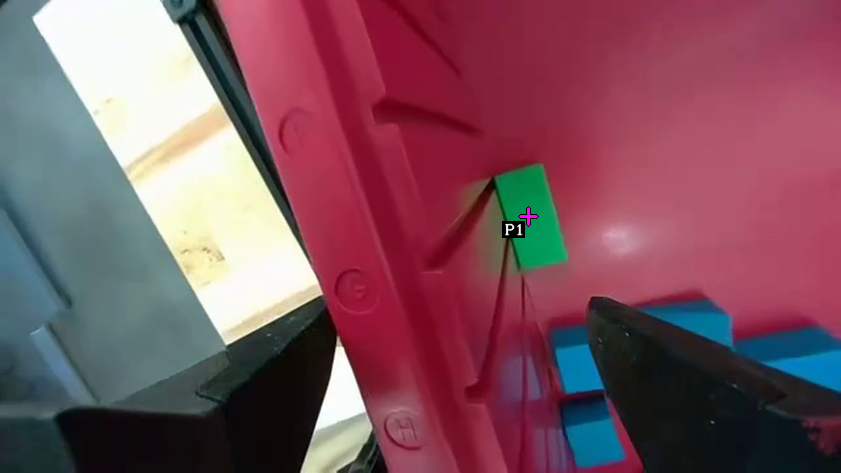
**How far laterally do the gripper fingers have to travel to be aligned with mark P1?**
2.1in to the right

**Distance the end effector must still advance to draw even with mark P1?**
roughly 6.1in

